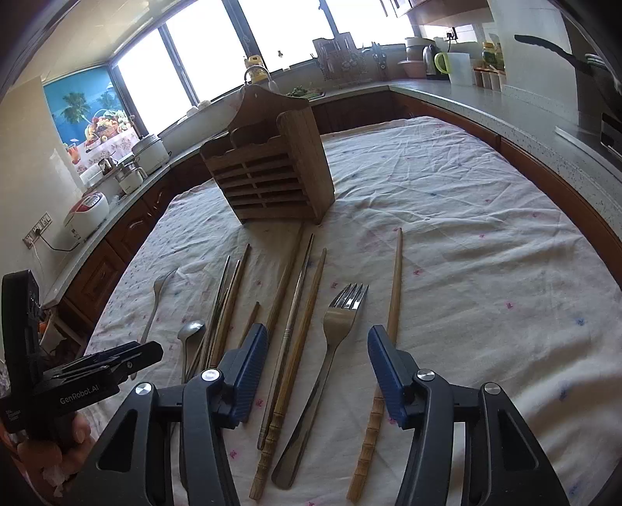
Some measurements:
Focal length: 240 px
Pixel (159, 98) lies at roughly 1.45m from the camera.
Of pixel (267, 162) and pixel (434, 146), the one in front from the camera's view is pixel (267, 162).
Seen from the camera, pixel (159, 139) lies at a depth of 1.40m.
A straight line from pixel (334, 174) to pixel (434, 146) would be 0.19m long.
